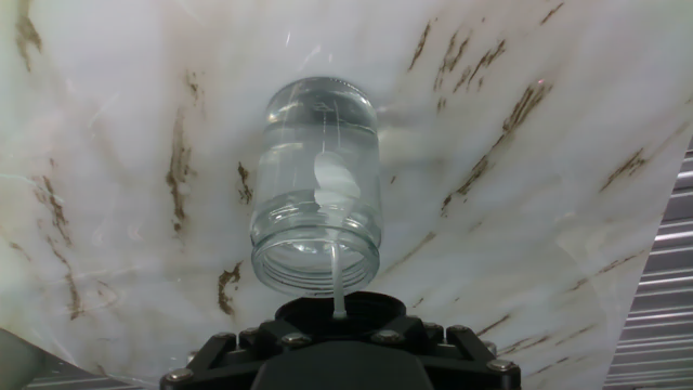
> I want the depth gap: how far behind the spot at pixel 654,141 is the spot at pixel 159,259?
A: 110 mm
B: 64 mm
A
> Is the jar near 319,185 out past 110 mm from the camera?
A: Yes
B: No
A
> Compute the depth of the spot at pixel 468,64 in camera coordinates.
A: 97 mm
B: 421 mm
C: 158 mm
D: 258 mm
D
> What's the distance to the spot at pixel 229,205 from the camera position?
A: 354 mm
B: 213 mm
A
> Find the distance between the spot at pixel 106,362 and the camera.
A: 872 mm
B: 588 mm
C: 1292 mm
B
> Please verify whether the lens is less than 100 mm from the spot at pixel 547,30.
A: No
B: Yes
A
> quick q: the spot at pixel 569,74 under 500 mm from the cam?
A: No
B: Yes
B
